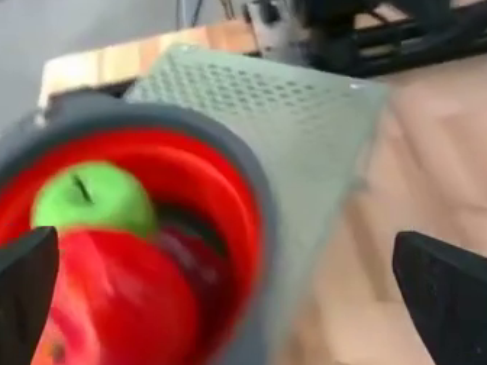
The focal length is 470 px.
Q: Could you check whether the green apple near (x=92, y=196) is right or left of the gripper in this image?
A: left
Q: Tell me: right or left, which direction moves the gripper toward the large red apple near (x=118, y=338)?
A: left
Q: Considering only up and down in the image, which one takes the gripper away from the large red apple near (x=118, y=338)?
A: up
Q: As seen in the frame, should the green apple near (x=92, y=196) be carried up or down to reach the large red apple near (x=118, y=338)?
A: down
